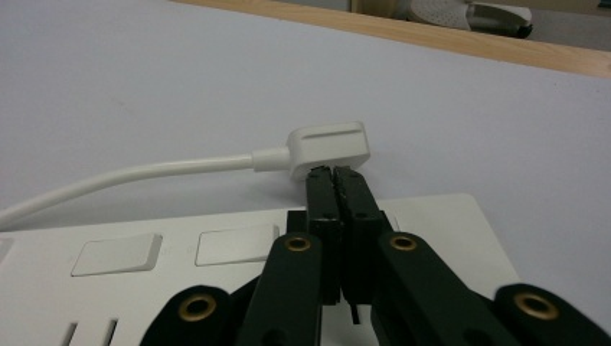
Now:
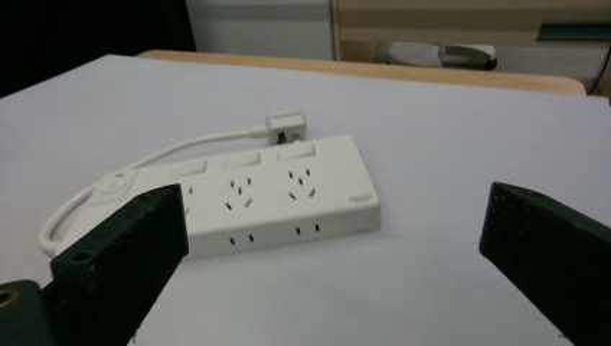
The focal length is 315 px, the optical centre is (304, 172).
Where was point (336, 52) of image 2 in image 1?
[353, 3]
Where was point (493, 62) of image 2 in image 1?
[527, 29]
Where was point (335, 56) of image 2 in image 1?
[350, 7]
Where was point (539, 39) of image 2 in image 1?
[601, 6]
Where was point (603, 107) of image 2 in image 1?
out of view
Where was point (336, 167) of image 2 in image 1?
hidden
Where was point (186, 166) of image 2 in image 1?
[113, 248]
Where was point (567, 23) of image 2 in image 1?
out of view
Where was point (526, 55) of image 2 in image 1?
[565, 23]
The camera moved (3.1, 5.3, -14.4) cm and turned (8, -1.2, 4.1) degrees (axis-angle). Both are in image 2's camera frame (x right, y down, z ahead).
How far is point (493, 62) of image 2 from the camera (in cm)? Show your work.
Same point in image 1: (527, 29)
Lens distortion: small
Without the rotation = (527, 29) rotated by (-8, 1.2, -4.1) degrees = (516, 63)
Parallax in x = 516 - 493 = 23 px
Pixels from centre = 516 - 304 = 212 px
Depth = (focal length · move right - pixels from centre · move ahead) / parallax = (315 · 3.1 - 212 · (-14.4)) / 23 = (976.5 - (-3052.8)) / 23 = 4029.3 / 23 = 175.2 cm
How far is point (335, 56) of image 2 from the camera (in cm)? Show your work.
Same point in image 1: (350, 7)
Lens distortion: small
Without the rotation = (350, 7) rotated by (-8, 1.2, -4.1) degrees = (344, 56)
Parallax in x = 344 - 335 = 9 px, too small to triangulate
Estimated depth ≈ 153.0 cm
